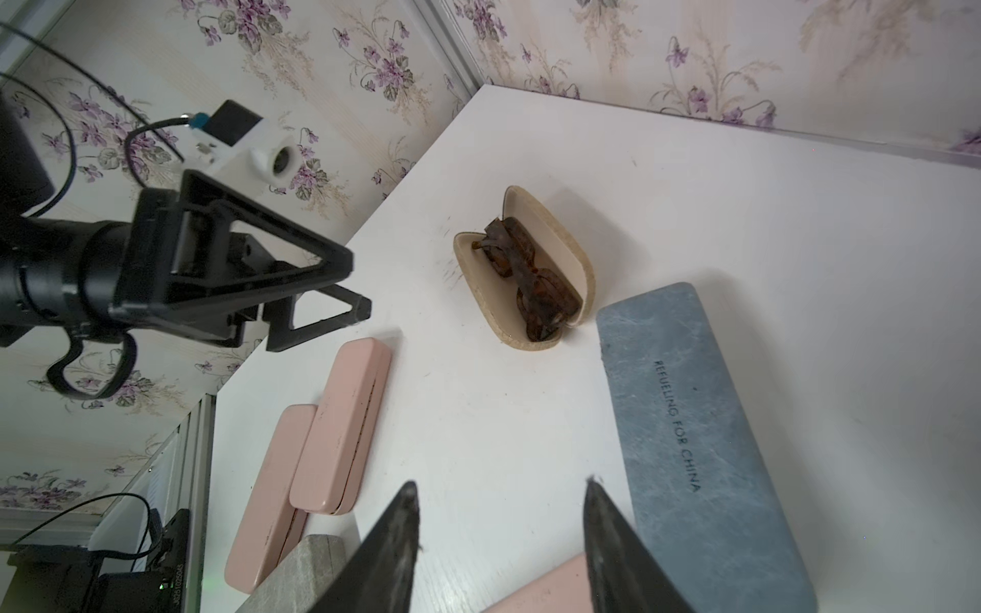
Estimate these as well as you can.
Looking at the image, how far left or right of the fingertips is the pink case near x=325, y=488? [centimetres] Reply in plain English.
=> In the left-right direction, the pink case near x=325, y=488 is displaced from the claw by 15.5cm left.
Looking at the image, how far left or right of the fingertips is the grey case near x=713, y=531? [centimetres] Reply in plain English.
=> In the left-right direction, the grey case near x=713, y=531 is displaced from the claw by 10.4cm right.
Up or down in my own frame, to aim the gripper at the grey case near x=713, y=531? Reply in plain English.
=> In the gripper's frame, pointing straight at the grey case near x=713, y=531 requires the gripper to move down.
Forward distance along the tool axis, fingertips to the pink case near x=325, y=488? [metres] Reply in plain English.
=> The gripper's remaining advance to be level with the pink case near x=325, y=488 is 0.150m.
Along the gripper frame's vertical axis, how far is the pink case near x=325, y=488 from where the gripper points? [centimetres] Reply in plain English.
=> The up/down move of the end effector in its own frame that lines it up with the pink case near x=325, y=488 is 19.6cm down.
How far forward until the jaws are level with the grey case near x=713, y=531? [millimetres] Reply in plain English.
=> To be level with the grey case near x=713, y=531, the gripper must still advance 38mm.
